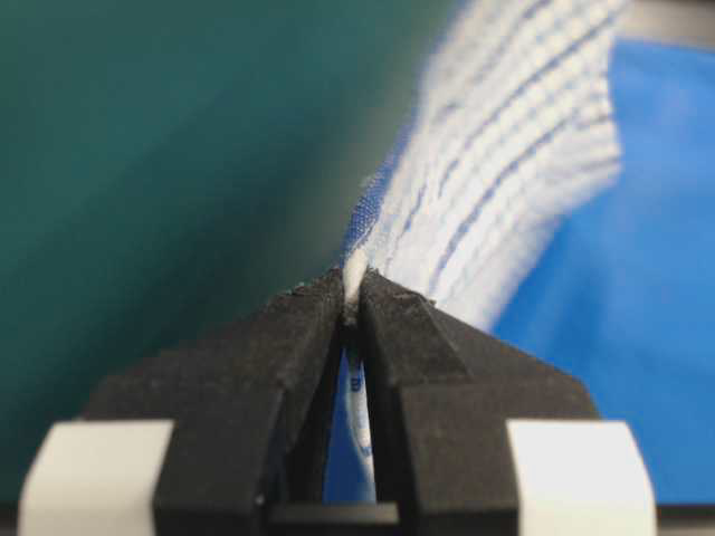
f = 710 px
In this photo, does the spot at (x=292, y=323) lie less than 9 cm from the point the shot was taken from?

no

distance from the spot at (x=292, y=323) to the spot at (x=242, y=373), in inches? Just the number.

0.9

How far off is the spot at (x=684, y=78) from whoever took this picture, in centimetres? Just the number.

59.4

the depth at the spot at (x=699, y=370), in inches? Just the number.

15.7

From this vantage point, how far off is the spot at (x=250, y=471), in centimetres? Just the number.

7.8

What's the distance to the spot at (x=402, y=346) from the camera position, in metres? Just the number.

0.109

